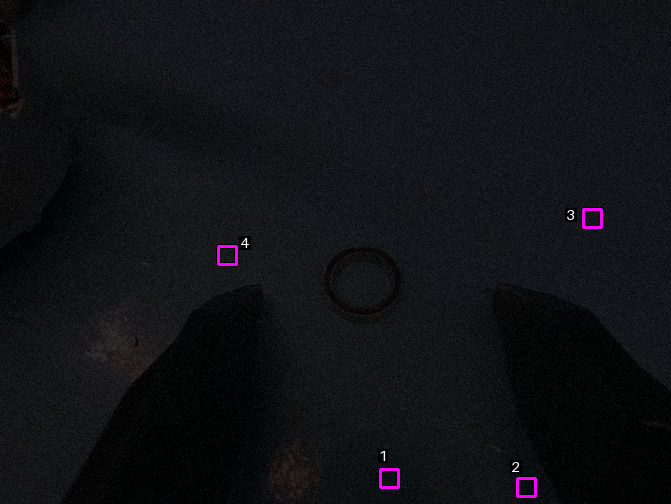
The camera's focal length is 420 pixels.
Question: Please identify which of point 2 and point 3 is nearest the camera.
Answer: point 2

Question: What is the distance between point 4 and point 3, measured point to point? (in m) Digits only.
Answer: 0.106

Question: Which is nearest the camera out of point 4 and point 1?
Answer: point 1

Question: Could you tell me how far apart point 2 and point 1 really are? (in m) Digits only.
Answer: 0.028

